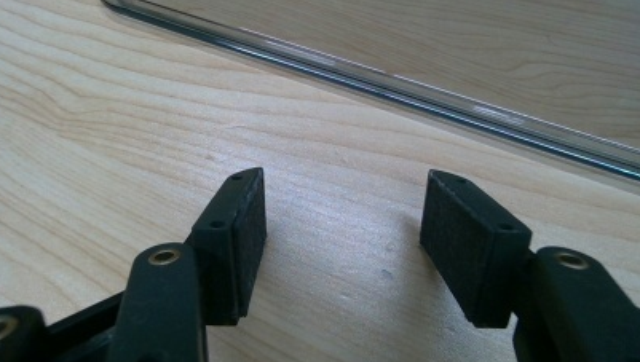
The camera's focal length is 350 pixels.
Which lies at the greater depth: the spot at pixel (412,249) or the spot at pixel (521,75)?
spot at pixel (521,75)
What distance is there between the spot at pixel (241,166) and the spot at pixel (412,249)? Give it in m. Leave out the unit.
0.063
Which is farther out, the spot at pixel (568,125) or the spot at pixel (275,243)?
spot at pixel (568,125)
Compute the norm of the vector from the spot at pixel (415,51) to the spot at pixel (521,75). Give it in m. Leave out the unit.
0.044
I'd like the distance from the camera to the spot at pixel (241,166). Give it in m. Leave out the unit.
0.120
